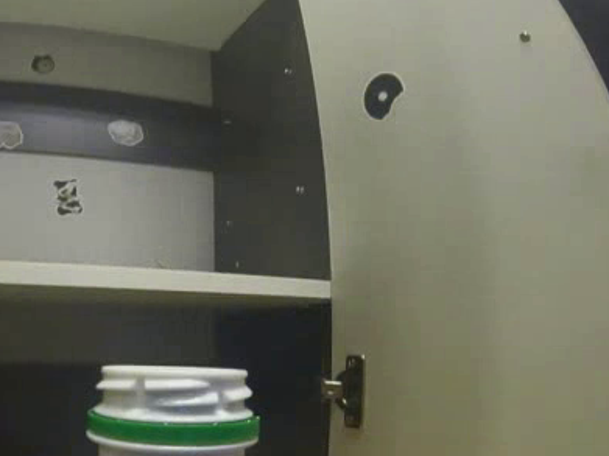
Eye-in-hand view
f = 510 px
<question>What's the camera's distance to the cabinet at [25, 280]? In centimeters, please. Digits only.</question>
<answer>27.5</answer>
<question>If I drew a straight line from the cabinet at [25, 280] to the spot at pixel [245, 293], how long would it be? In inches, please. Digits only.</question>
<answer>6.2</answer>
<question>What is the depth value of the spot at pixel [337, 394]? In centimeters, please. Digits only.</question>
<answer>37.3</answer>
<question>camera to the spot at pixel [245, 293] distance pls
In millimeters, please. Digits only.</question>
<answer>362</answer>
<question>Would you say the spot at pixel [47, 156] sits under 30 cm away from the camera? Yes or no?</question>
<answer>No.</answer>
